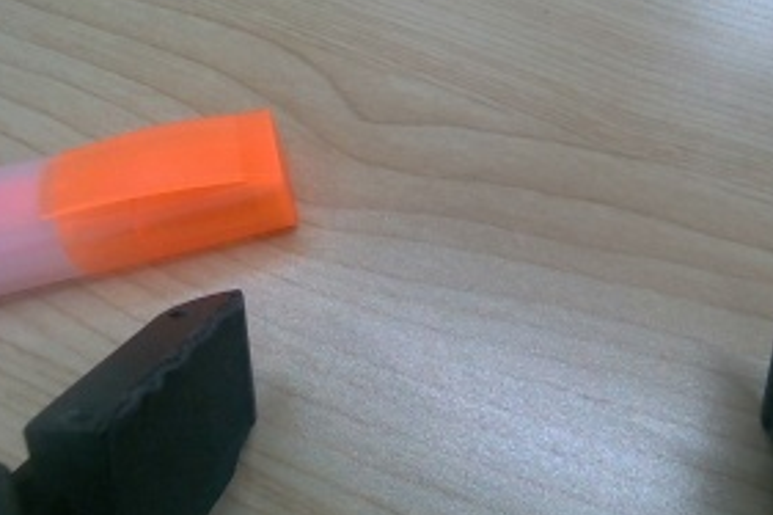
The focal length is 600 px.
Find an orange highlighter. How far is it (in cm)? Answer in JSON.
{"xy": [174, 188], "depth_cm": 10.6}
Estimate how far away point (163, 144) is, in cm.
11.1
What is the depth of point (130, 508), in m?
0.060
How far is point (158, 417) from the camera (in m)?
0.065
